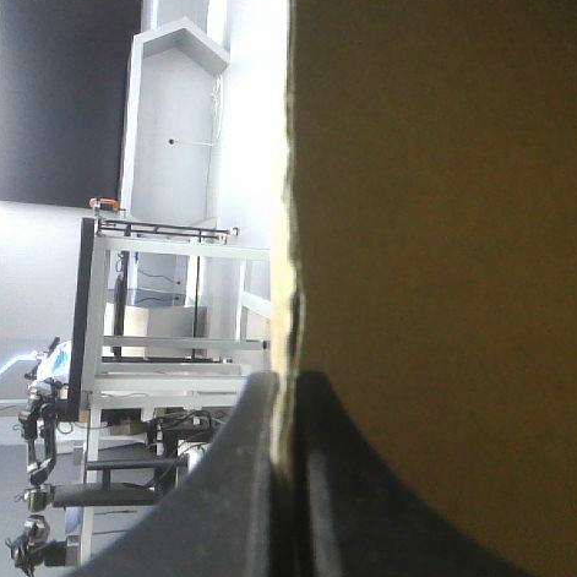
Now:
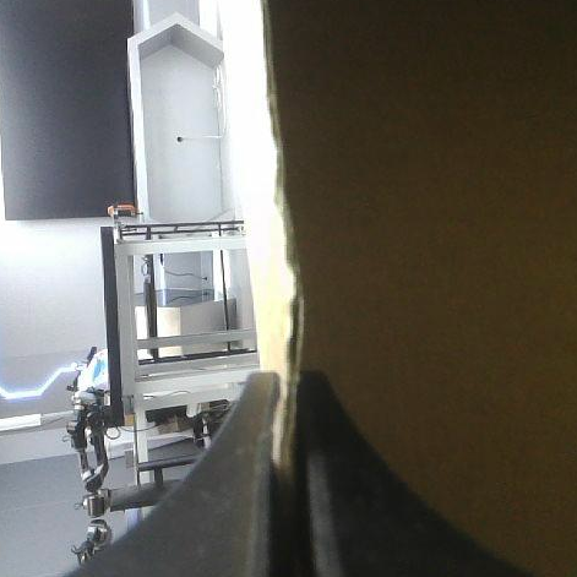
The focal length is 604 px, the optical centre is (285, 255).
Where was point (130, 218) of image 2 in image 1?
[111, 213]
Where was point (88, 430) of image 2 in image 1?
[40, 422]
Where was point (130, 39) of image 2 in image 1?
[136, 36]
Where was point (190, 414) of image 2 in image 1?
[145, 418]
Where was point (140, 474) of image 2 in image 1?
[87, 473]
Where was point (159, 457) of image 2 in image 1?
[110, 458]
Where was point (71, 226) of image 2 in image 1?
[50, 213]
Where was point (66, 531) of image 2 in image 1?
[2, 523]
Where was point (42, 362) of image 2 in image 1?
[0, 347]
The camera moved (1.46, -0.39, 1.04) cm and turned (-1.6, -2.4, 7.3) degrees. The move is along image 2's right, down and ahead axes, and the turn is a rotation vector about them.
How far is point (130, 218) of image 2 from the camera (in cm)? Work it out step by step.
Match in image 1: (111, 213)
Lens distortion: small
Corrected for the turn = (111, 213) rotated by (1.6, 2.4, -7.3) degrees = (133, 217)
Shift in x = 133 − 130 = 3 px, too small to triangulate
Depth by eye ≈ 375.5 cm
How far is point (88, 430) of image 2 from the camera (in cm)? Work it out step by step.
Match in image 1: (40, 422)
Lens distortion: small
Corrected for the turn = (40, 422) rotated by (1.6, 2.4, -7.3) degrees = (92, 429)
Shift in x = 92 − 88 = 4 px, too small to triangulate
Depth by eye ≈ 246.1 cm
